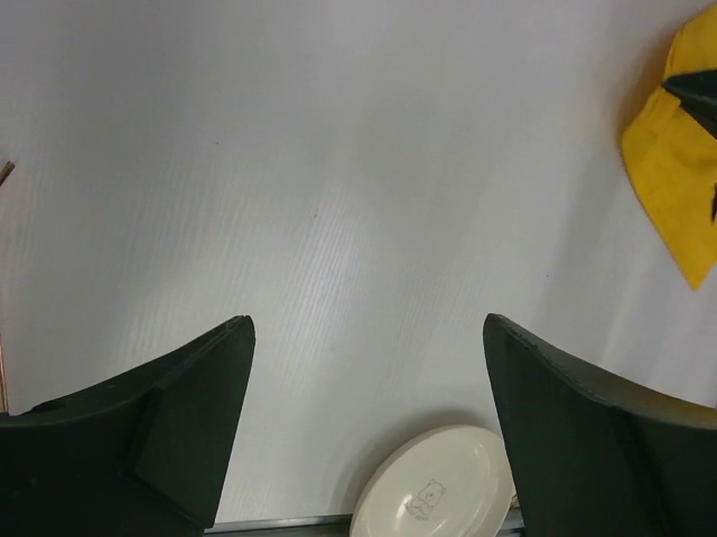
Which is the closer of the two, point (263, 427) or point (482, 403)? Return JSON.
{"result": "point (263, 427)"}
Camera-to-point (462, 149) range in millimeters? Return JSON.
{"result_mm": 372}
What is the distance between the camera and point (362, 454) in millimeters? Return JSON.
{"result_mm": 414}
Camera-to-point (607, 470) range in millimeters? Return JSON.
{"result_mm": 71}
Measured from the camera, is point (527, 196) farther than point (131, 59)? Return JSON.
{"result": true}
